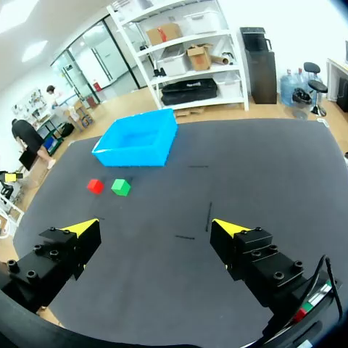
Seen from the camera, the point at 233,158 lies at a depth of 33.4 centimetres.
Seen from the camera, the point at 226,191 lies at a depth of 29.0 centimetres.
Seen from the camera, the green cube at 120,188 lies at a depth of 34.7 centimetres.
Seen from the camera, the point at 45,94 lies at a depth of 255.4 centimetres.
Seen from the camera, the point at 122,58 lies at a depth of 263.5 centimetres.
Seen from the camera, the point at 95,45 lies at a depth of 237.9 centimetres.
